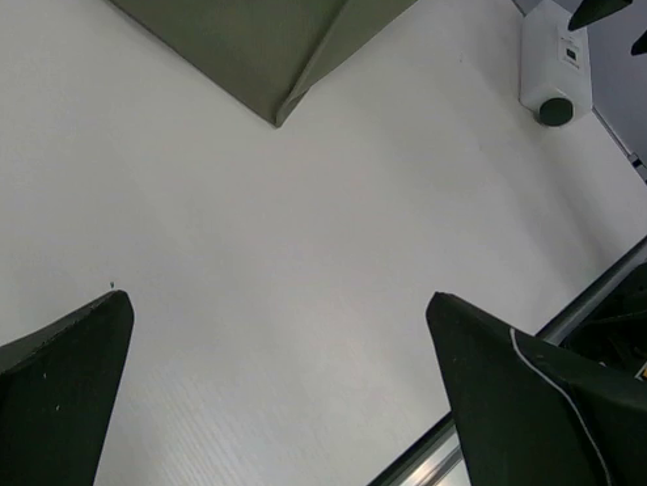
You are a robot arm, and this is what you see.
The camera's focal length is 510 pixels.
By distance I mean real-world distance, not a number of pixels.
Input: What is the Euclidean distance between the point at (366, 461) and the point at (274, 235)? No need to be exact. Write numbers in words.
Output: Nineteen centimetres
Input: The point at (406, 425) vs the point at (579, 72): is the first one nearer the camera?
Output: Yes
Input: What's the 3D distance the point at (532, 295) to the point at (579, 72)? No need to be exact. Write numbers in words.
Output: Thirty centimetres
